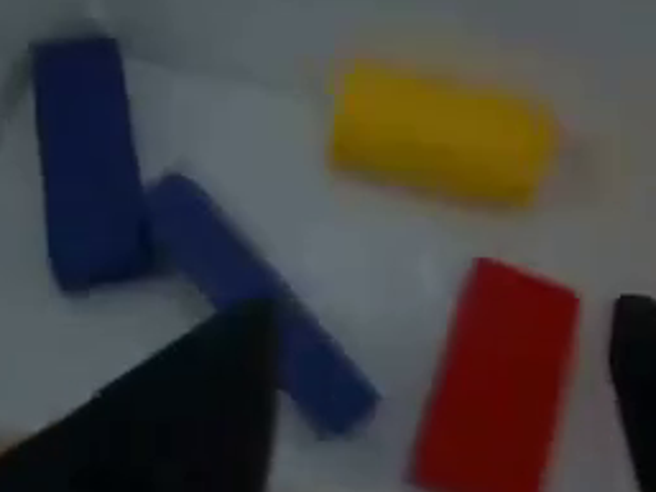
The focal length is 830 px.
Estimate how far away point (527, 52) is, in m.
0.221
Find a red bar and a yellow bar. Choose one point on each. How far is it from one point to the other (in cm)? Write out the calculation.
Red bar: pixel (493, 381), depth ≈ 21.0 cm
Yellow bar: pixel (440, 131), depth ≈ 22.9 cm
Gap across the image ≈ 6.6 cm
Depth gap = 22.9 - 21.0 = 1.9 cm
Total distance = sqrt(gap across the image^2 + depth gap^2) = sqrt(6.6^2 + 1.9^2) = 6.9 cm
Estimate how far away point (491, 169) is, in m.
0.231
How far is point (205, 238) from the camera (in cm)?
21.4
